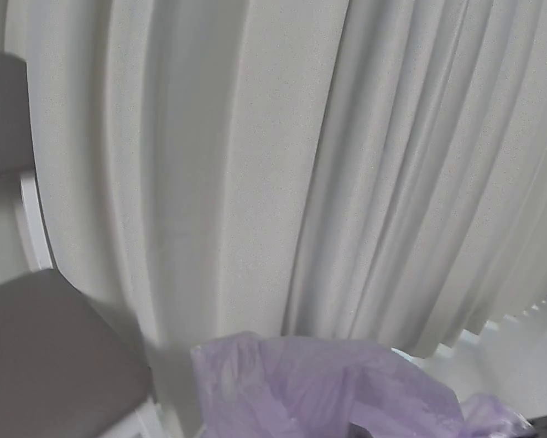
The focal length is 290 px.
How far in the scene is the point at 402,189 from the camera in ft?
1.579

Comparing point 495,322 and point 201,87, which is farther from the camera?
point 495,322

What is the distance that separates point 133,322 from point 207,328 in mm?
144

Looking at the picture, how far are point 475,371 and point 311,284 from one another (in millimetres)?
877

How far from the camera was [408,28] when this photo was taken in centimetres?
36.3

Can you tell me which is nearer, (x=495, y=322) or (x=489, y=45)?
(x=489, y=45)

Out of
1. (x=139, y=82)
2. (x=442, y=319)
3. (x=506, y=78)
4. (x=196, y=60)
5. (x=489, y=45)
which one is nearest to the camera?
(x=139, y=82)

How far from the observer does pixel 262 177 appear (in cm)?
44.9

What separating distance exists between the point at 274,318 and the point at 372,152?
0.339m

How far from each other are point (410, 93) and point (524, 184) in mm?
614

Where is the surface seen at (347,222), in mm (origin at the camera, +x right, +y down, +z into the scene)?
(126, 5, 484)

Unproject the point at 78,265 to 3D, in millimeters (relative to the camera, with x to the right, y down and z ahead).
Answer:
(-322, 61, 434)

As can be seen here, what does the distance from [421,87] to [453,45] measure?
105 millimetres

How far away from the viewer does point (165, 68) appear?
318 mm

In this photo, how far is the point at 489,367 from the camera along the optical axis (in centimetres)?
85.1

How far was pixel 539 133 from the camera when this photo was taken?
23.99 inches

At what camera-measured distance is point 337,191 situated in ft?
1.623

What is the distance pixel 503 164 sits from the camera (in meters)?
0.613

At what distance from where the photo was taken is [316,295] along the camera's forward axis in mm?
566

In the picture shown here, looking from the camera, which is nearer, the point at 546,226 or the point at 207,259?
the point at 207,259

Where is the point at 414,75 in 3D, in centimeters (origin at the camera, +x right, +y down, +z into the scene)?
(20.3, -22.9, 39.4)

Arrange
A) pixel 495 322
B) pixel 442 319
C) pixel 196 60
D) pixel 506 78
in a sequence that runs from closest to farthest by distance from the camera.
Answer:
pixel 196 60, pixel 506 78, pixel 442 319, pixel 495 322

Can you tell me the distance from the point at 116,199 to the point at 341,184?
359 millimetres
